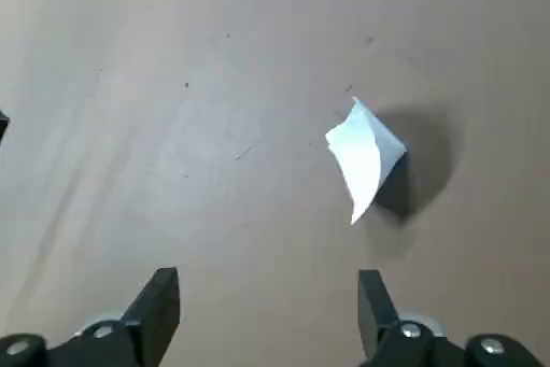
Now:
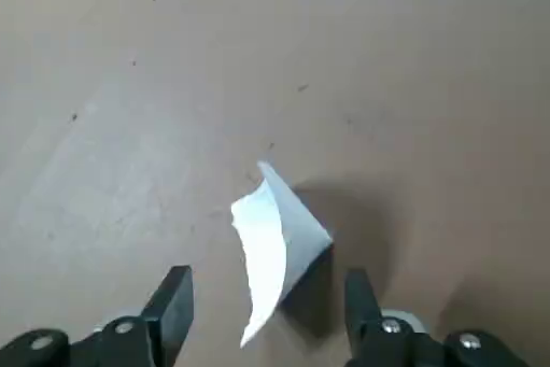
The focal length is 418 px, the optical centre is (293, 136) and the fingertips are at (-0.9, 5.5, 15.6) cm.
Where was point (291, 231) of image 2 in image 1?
[381, 142]
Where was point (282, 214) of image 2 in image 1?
[375, 133]
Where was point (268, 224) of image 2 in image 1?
[362, 142]
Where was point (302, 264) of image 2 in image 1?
[388, 167]
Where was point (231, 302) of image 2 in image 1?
[335, 202]
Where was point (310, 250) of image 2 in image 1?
[392, 157]
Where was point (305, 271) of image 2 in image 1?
[389, 172]
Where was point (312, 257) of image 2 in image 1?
[393, 162]
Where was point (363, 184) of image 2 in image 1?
[427, 106]
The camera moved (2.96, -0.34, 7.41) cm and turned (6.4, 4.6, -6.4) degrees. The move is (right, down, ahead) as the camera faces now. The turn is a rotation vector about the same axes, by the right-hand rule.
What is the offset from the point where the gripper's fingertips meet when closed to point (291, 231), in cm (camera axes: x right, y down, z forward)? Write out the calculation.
Match in image 1: (381, 142)
Lens distortion: small
With the camera's turn undone = (381, 142) rotated by (-6.4, -4.6, 6.4) degrees = (343, 196)
Parallax in x = 343 - 291 = 52 px
Pixels from centre = 343 - 293 = 50 px
Depth = (focal length * move right - pixels from centre * move ahead) / parallax = (418 * 2.96 - 50 * 7.41) / 52 = (1237.28 - 370.5) / 52 = 866.78 / 52 = 16.7 cm
Right of the camera = (x - centre x) * depth / focal length = (291 - 293) * 16.7 / 418 = -0.1 cm
Down from the camera = (y - centre y) * depth / focal length = (231 - 136) * 16.7 / 418 = 3.8 cm
From the fingertips = (right, down, depth) - fingertips = (-0.1, 3.8, 16.7) - (-0.9, 5.5, 15.6) = (0.8, -1.7, 1.1) cm
Would closing now pinch that exact spot? maybe
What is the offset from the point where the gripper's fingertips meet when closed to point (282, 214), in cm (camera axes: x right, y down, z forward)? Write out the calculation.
Match in image 1: (375, 133)
Lens distortion: small
With the camera's turn undone = (375, 133) rotated by (-6.4, -4.6, 6.4) degrees = (338, 187)
Parallax in x = 338 - 282 = 56 px
Pixels from centre = 338 - 293 = 45 px
Depth = (focal length * move right - pixels from centre * move ahead) / parallax = (418 * 2.96 - 45 * 7.41) / 56 = (1237.28 - 333.45) / 56 = 903.83 / 56 = 16.1 cm
Right of the camera = (x - centre x) * depth / focal length = (282 - 293) * 16.1 / 418 = -0.4 cm
Down from the camera = (y - centre y) * depth / focal length = (214 - 136) * 16.1 / 418 = 3.0 cm
From the fingertips = (right, down, depth) - fingertips = (-0.4, 3.0, 16.1) - (-0.9, 5.5, 15.6) = (0.5, -2.5, 0.5) cm
Would closing now pinch that exact spot? no
